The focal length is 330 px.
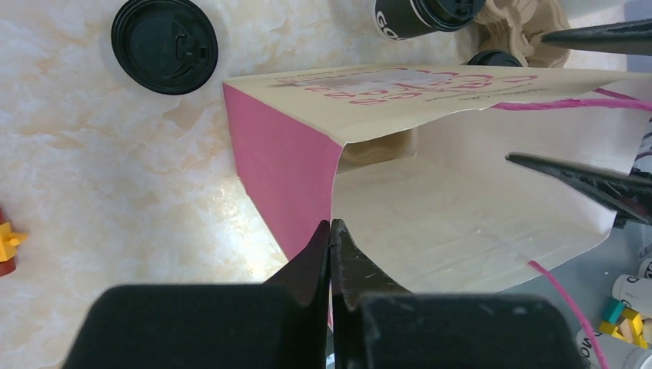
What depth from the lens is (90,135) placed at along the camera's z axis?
0.33 m

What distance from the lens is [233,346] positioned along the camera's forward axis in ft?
0.10

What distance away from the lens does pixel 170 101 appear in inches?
13.81

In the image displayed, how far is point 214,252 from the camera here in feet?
1.28

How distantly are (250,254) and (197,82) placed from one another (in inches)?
8.12

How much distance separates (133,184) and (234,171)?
0.345 ft

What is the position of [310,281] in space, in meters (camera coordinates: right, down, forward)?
(-0.005, 0.024, 0.081)

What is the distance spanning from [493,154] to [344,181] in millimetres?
161

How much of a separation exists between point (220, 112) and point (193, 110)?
2.8cm

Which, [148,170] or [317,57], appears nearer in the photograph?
[148,170]

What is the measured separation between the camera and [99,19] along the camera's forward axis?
318mm

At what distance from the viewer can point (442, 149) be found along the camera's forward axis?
381 millimetres

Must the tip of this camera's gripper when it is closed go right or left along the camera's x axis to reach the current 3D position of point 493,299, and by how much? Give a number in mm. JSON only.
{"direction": "right", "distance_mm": 16}

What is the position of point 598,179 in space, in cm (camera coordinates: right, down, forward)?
(13.5, -0.3, 16.6)

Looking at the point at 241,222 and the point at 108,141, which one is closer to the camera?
the point at 108,141

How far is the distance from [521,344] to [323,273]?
6.3 cm

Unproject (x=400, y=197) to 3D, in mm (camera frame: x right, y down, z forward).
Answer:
(70, 13, 333)

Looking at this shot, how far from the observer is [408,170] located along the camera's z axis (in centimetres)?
39.7

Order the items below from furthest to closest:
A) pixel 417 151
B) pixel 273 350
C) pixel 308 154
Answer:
pixel 417 151
pixel 308 154
pixel 273 350

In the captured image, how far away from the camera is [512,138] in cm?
29.2

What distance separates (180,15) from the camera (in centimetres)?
32.2

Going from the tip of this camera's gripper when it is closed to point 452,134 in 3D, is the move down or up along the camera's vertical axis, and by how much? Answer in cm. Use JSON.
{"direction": "up", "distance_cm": 7.3}

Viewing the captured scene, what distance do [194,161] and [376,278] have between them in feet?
1.09

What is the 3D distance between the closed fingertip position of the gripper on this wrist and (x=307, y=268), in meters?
0.06

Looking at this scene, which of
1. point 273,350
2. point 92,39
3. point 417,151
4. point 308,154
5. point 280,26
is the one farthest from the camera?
point 417,151

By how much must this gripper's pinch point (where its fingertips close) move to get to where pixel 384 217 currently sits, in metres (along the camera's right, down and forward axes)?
(0.048, 0.010, 0.152)

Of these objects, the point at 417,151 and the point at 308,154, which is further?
the point at 417,151
